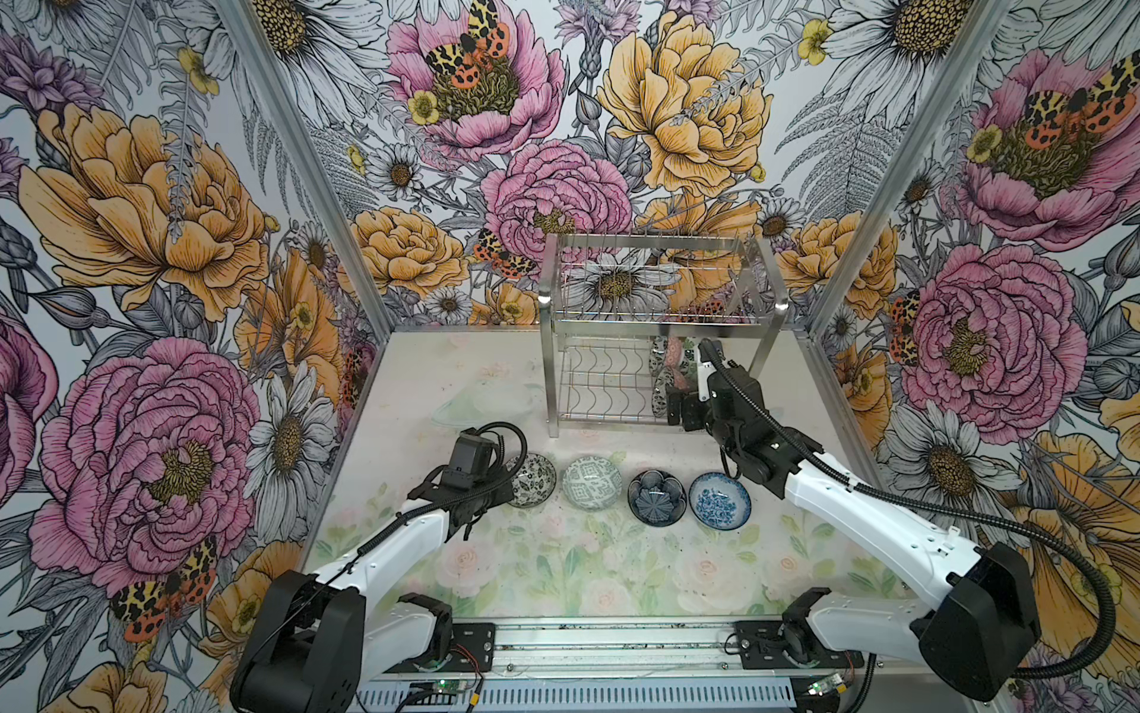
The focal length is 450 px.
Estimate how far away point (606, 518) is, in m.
0.90
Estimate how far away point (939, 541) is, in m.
0.45
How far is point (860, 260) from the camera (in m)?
1.08
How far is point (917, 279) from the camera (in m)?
0.91
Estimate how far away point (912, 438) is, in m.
0.93
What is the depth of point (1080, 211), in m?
0.61
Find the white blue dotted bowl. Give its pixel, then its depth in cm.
(719, 502), 91.0 cm
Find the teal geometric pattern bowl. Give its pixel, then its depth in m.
(591, 483), 0.932 m
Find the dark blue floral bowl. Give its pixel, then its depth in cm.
(655, 498), 91.1 cm
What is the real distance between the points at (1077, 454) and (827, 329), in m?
0.66
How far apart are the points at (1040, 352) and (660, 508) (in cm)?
64.9
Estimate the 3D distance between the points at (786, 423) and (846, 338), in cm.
30.4
